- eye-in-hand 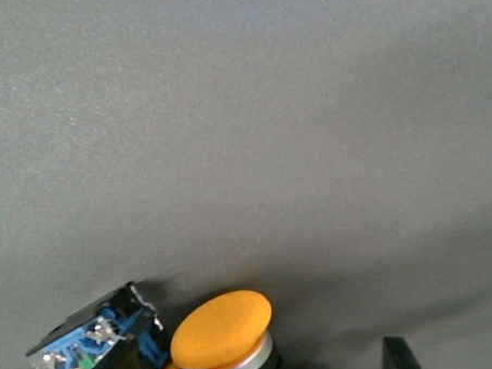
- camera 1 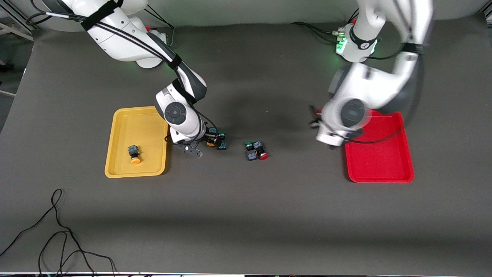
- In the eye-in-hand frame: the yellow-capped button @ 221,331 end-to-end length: 40 mm
